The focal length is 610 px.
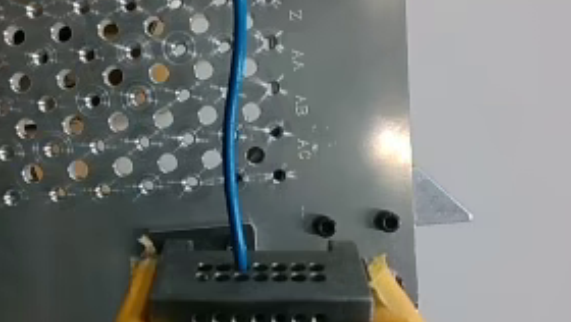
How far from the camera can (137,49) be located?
27.1cm

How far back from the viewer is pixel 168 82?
0.896 feet

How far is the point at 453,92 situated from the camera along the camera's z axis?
0.30 meters

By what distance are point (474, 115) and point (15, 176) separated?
0.714ft

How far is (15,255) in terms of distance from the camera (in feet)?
0.89

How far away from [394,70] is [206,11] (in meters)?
0.09

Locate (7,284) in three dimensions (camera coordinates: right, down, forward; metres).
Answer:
(-0.126, 0.056, 0.270)

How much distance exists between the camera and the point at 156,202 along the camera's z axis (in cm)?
27.6

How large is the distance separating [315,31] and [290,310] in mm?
190

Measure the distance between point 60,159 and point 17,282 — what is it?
0.06m

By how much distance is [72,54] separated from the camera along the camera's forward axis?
26.7cm

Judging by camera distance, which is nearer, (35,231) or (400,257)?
(35,231)

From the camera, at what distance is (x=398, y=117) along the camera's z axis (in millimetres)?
286

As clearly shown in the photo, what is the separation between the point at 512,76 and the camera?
30.9cm

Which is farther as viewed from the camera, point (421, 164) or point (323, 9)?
point (421, 164)

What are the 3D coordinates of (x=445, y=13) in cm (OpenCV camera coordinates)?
(7.5, -6.9, 29.9)

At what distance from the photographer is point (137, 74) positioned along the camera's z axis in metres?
0.27

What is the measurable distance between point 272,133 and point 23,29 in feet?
0.39

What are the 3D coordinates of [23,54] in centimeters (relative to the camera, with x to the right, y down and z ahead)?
(-11.4, -4.7, 26.5)

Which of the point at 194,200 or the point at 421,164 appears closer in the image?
the point at 194,200

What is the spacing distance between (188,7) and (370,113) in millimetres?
94
